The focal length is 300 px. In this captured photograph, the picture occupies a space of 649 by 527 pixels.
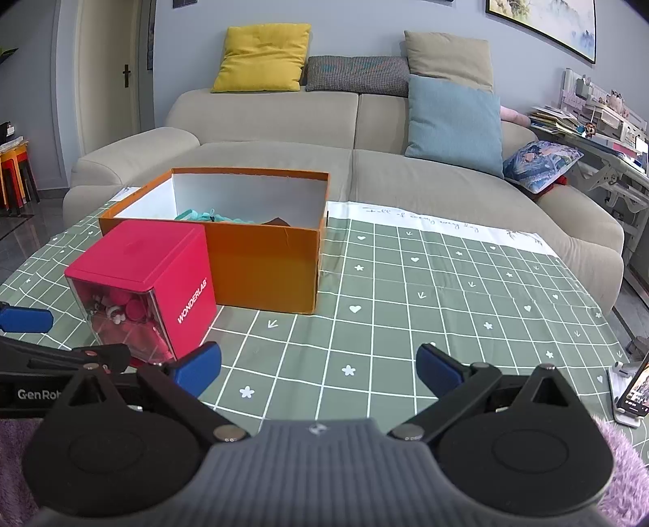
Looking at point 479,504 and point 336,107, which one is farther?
point 336,107

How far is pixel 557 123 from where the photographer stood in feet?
3.252

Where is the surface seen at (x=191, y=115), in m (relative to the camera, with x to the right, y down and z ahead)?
(-0.647, -0.793, 1.274)

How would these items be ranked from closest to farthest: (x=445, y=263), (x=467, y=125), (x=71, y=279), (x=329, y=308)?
(x=71, y=279) < (x=329, y=308) < (x=445, y=263) < (x=467, y=125)

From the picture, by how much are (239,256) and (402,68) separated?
52.70 inches

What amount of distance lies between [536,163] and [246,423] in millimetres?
1289

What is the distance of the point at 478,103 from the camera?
1041 mm

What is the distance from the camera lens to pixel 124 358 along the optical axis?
5.93 inches

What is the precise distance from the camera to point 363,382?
0.971 ft

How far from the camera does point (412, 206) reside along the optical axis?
724mm

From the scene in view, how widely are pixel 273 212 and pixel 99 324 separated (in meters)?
0.347

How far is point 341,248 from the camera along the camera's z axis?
51.6cm

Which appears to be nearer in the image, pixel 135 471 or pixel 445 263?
pixel 135 471

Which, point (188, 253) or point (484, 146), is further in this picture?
point (484, 146)

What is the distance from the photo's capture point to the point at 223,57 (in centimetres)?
127.4

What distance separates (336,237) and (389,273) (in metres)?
0.132

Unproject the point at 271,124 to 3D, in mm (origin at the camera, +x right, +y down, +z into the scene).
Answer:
(-222, -682, 1254)

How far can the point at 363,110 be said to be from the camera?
1.215 m

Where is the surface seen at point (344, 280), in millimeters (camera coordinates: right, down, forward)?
(35, 9, 440)

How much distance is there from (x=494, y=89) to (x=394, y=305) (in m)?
1.510

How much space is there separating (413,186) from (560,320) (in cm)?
55.7

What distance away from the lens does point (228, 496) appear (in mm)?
39

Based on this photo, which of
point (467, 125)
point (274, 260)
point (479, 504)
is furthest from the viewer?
point (467, 125)
